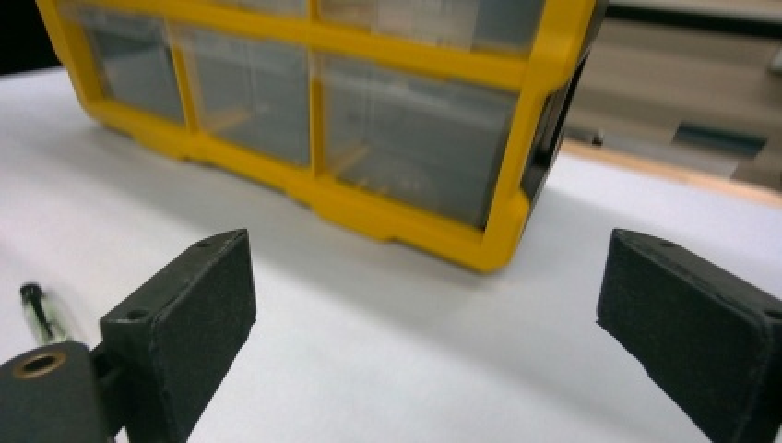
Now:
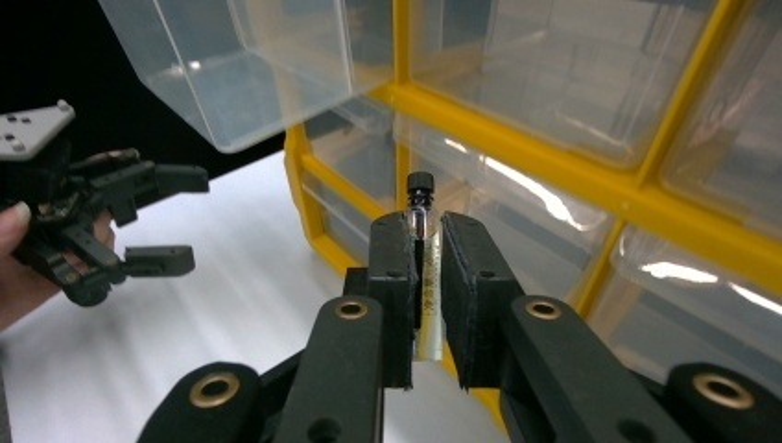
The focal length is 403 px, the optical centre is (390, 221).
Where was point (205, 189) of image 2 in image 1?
out of view
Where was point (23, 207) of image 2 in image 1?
out of view
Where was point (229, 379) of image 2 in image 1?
on the gripper
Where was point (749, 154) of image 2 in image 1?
out of view
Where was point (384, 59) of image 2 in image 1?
out of view
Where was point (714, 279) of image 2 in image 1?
out of view
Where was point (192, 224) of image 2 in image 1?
out of view
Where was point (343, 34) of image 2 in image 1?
out of view
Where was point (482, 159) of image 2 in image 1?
out of view
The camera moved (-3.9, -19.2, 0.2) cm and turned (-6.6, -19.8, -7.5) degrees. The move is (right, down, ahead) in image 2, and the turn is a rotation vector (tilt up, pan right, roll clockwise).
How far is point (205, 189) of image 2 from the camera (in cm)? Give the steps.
In image 1: out of view, so can't triangulate
Estimated depth ~ 35.5 cm
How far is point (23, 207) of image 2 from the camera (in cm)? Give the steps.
In image 1: out of view, so can't triangulate
Estimated depth ~ 25.3 cm
